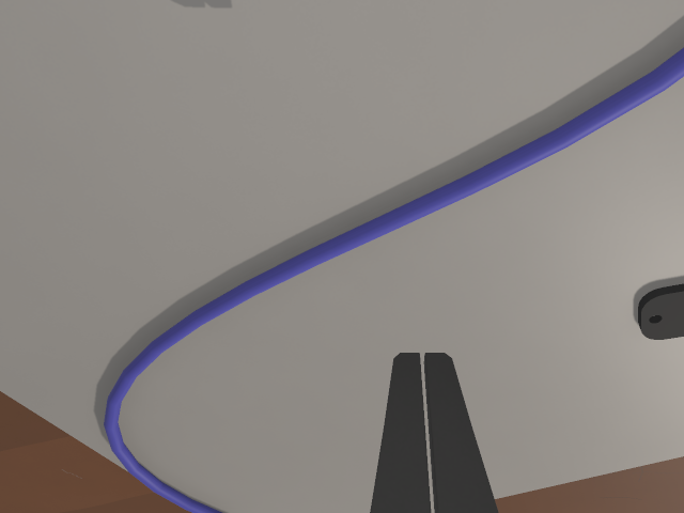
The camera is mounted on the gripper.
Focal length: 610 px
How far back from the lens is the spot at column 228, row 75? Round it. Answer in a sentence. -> From the viewpoint of this photo, the spot at column 228, row 75 is 15 cm away.
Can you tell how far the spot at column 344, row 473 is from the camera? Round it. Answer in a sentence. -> Seen from the camera, the spot at column 344, row 473 lies at a depth of 27 cm.
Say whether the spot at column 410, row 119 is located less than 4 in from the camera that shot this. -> Nope.
